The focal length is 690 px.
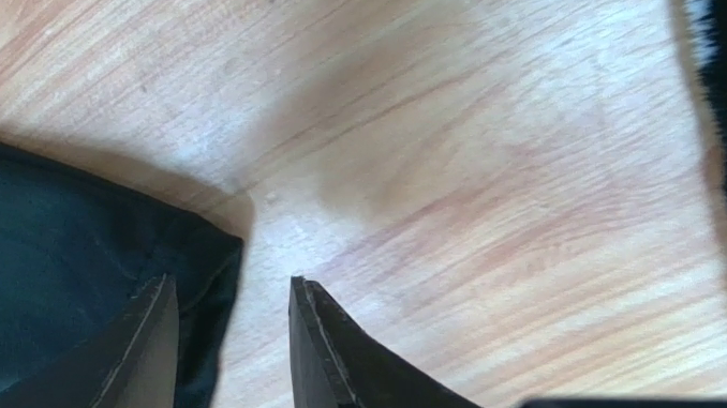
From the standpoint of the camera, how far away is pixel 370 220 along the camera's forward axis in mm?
171

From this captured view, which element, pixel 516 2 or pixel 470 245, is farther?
pixel 470 245

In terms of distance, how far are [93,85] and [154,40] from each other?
2.0 cm

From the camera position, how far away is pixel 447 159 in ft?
0.535

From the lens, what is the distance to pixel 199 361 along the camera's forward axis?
18.9 centimetres

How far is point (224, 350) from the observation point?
0.191m

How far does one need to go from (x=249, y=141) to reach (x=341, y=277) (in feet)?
0.138

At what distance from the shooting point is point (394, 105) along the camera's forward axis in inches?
6.26

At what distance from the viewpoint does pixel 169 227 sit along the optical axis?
173 millimetres

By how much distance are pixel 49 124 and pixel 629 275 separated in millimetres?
145

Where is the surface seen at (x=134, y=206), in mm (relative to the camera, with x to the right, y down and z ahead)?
(-59, 1, 172)

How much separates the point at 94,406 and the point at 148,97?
102mm

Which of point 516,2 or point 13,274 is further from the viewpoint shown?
point 13,274

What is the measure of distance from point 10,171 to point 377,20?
0.103 metres

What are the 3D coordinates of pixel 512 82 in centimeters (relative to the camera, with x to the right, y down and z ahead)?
(3.0, -2.6, 15.5)

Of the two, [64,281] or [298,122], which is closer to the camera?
[298,122]

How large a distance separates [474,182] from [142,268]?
0.086 metres

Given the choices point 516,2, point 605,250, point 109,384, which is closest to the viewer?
point 109,384

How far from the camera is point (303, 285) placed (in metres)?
0.135

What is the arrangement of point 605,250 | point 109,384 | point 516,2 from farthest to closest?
1. point 605,250
2. point 516,2
3. point 109,384

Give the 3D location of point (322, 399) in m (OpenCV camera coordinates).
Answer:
(-0.005, 0.023, 0.082)

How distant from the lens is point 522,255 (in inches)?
6.75

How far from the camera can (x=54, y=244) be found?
17.7cm
